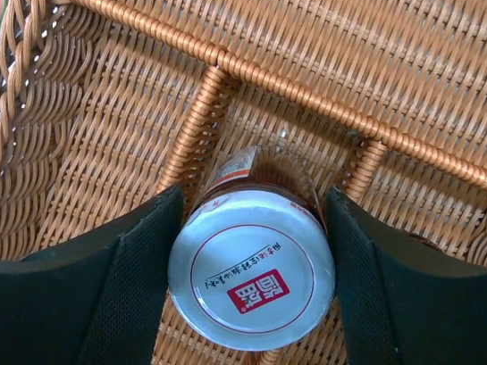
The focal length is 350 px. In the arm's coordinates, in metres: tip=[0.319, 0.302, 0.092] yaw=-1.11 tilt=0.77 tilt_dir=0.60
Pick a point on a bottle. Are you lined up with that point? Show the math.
Bottle: pixel (252, 266)
Where the gripper would land if it went straight down: (254, 195)
Error right in the picture ≈ 0.007 m
Error up in the picture ≈ -0.013 m
Picture right, in the arm's axes = (cos(yaw), sin(yaw)) = (cos(-1.11), sin(-1.11)) = (0.445, -0.896)
Picture up, in the arm's axes = (-sin(yaw), cos(yaw)) = (0.896, 0.445)
Move = error right · picture right + error up · picture up = 0.007 · (0.445, -0.896) + (-0.013) · (0.896, 0.445) = (-0.009, -0.012) m
Goal = tip + move = (0.319, 0.302) + (-0.009, -0.012) = (0.310, 0.290) m
Distance to move = √((-0.009)² + (-0.012)²) = 0.015 m
Lined up (within 0.02 m)? 0.015 < 0.02, so yes
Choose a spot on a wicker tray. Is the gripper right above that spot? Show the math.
Wicker tray: pixel (387, 59)
Where the gripper would land if it went straight down: (254, 195)
Error right in the picture ≈ 0.065 m
Error up in the picture ≈ 0.066 m
Picture right, in the arm's axes = (cos(yaw), sin(yaw)) = (cos(-1.11), sin(-1.11)) = (0.445, -0.896)
Picture up, in the arm's axes = (-sin(yaw), cos(yaw)) = (0.896, 0.445)
Move = error right · picture right + error up · picture up = 0.065 · (0.445, -0.896) + 0.066 · (0.896, 0.445) = (0.088, -0.029) m
Goal = tip + move = (0.319, 0.302) + (0.088, -0.029) = (0.407, 0.273) m
Distance to move = √(0.088² + (-0.029)²) = 0.093 m
Lined up (within 0.02 m)? 0.093 ≥ 0.02, so no
